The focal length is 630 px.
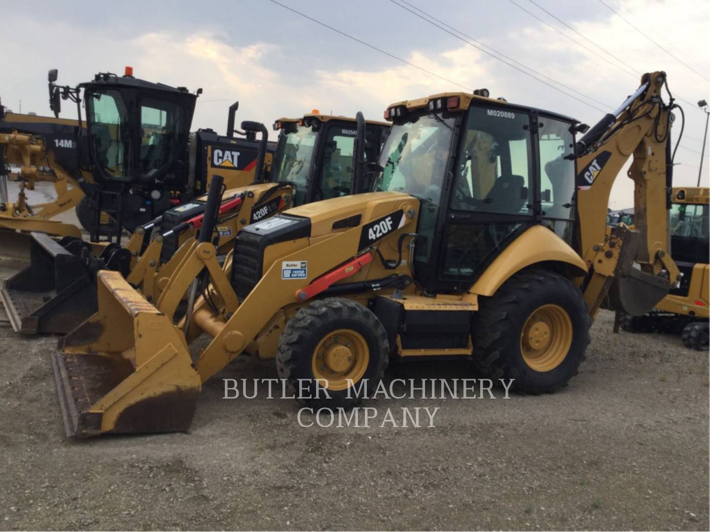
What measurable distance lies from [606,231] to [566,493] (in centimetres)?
336

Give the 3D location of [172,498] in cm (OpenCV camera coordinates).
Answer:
(-94, 121, 329)

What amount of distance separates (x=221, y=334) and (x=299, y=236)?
3.11 ft

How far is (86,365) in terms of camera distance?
192 inches

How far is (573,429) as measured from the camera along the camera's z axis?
4668 millimetres

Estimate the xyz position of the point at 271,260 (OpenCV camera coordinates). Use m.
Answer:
(-0.63, -0.04, 4.78)

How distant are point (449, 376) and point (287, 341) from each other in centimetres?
200

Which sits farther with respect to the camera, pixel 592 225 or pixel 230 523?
pixel 592 225

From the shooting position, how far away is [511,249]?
529cm

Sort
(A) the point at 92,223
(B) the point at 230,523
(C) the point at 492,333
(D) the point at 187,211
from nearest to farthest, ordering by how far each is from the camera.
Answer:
1. (B) the point at 230,523
2. (C) the point at 492,333
3. (D) the point at 187,211
4. (A) the point at 92,223

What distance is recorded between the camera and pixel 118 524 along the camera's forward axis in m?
3.02

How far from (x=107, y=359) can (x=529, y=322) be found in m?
3.51

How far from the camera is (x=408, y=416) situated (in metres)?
4.75

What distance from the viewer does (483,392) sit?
5.37 meters

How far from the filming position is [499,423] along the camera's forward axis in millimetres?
4707

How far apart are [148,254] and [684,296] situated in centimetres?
646

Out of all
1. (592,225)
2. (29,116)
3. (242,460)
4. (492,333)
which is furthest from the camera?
(29,116)

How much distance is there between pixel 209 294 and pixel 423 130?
2.29m

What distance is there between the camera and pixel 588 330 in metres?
5.60

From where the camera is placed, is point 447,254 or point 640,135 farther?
point 640,135

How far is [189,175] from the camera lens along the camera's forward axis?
10453mm

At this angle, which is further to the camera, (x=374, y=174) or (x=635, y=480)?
(x=374, y=174)

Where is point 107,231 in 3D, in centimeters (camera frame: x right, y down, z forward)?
(-415, -58, 1065)
